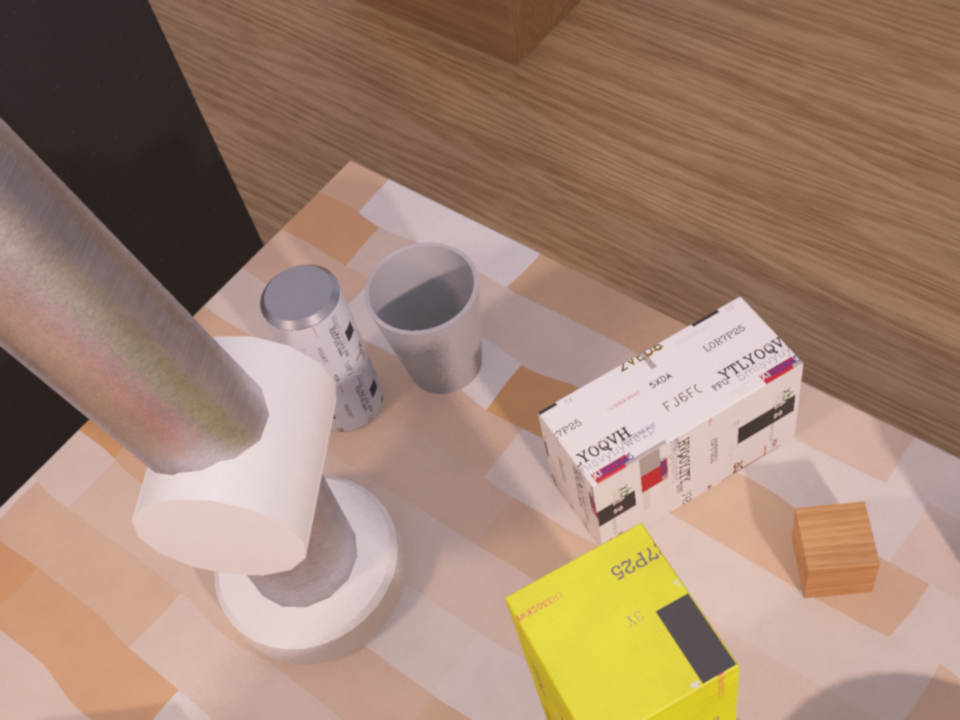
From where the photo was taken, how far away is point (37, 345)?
1.694 ft

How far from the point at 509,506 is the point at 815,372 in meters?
1.005

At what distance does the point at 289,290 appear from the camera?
762mm

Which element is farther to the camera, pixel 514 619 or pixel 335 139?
pixel 335 139

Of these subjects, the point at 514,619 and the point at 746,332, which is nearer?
the point at 514,619

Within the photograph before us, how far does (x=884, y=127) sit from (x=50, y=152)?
4.520 feet

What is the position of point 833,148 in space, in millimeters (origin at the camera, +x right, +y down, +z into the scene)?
(574, -343, 1922)

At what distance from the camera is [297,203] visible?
204.1 centimetres

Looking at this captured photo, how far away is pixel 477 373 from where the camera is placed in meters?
0.864

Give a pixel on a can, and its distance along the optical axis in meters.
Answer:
(326, 337), 0.762 meters

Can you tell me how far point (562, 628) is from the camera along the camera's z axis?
1.733ft

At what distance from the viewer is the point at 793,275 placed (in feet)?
5.879

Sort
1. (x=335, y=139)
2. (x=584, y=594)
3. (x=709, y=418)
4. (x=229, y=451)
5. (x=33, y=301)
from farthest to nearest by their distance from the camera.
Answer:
(x=335, y=139) > (x=709, y=418) > (x=229, y=451) > (x=584, y=594) > (x=33, y=301)

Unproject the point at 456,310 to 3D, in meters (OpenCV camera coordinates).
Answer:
(-0.017, -0.036, 0.864)

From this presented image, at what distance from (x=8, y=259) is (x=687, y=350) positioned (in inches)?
16.30

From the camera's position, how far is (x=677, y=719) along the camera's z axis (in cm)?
52.2

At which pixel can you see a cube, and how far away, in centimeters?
(835,549), 70.3 centimeters

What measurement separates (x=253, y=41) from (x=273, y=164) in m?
0.349

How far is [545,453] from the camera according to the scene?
81.9cm
